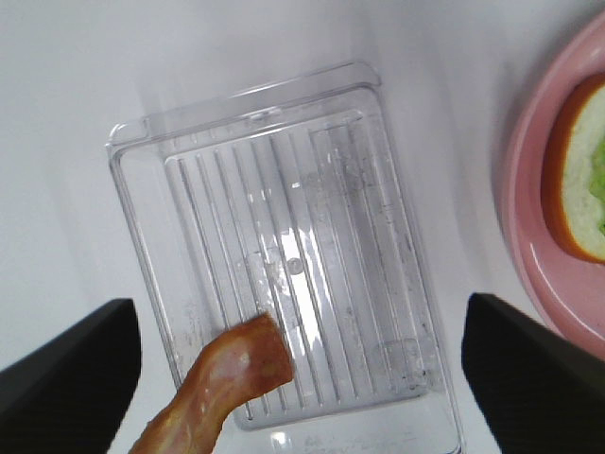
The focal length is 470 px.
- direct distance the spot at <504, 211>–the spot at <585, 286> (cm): 6.2
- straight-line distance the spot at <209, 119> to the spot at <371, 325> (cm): 14.9
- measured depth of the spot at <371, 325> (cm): 27.3
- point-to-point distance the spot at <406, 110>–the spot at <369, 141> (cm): 2.6
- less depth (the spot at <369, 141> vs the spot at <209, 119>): spot at <209, 119>
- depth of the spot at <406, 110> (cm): 25.8
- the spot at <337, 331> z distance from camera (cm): 27.6
